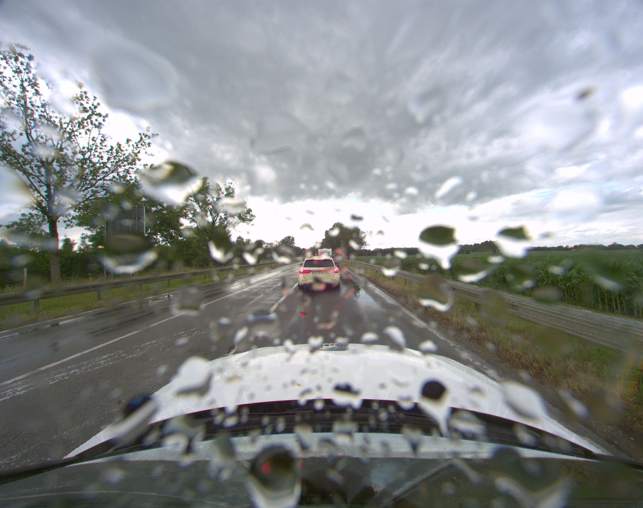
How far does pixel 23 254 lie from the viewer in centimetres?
2298

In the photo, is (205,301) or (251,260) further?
(251,260)

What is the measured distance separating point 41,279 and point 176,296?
72.0 feet

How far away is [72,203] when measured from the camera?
1508cm

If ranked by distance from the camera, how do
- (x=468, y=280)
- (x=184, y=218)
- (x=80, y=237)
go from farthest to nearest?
(x=80, y=237) → (x=184, y=218) → (x=468, y=280)

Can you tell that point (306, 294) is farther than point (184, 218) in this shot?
No

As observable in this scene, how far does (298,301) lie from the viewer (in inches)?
309

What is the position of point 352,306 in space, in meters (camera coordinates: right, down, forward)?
(0.78, 1.56, 7.07)

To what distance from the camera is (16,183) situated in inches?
429

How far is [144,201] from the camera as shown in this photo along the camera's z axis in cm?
3412

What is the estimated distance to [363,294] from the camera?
8981mm

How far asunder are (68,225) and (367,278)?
15.6 metres

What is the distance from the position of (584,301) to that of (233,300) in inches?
574

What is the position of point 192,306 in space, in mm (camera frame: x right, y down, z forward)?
(-4198, 1666, 7542)

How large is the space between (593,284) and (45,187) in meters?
27.5

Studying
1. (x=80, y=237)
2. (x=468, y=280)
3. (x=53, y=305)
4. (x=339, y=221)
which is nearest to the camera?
(x=53, y=305)

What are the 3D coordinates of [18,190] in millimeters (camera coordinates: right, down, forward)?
(-14890, -2947, 11639)

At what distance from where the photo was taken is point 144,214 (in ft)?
52.4

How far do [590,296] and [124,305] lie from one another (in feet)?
58.1

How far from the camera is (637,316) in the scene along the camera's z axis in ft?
26.9

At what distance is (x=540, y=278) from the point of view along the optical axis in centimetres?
1189

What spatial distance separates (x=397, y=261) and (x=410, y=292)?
98.4ft

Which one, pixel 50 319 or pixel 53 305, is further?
pixel 53 305
